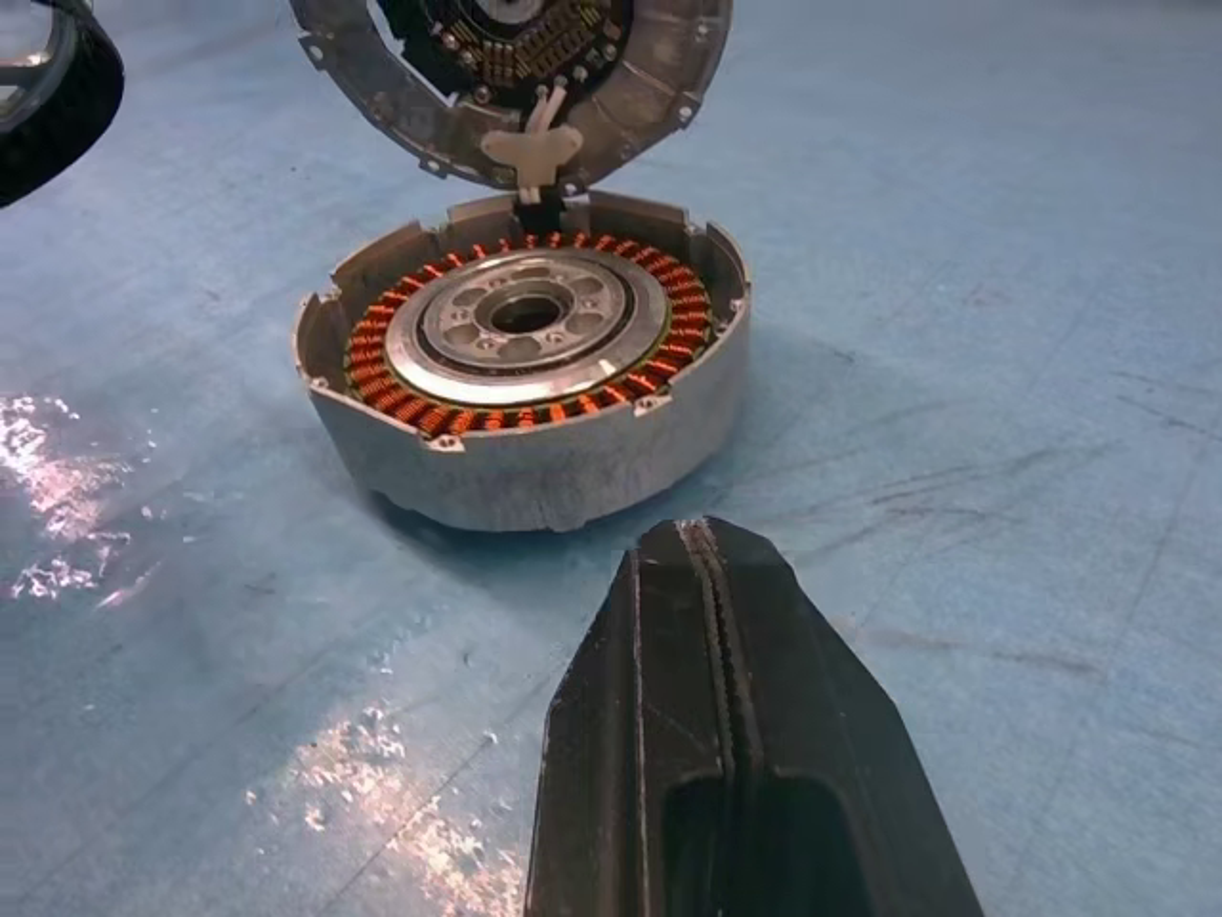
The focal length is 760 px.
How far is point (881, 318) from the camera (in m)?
0.203
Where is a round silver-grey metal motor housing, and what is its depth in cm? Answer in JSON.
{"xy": [554, 476], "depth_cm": 13.7}
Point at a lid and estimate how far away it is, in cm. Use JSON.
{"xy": [527, 96], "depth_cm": 18.0}
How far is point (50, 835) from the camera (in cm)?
12.3
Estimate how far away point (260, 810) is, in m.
0.123
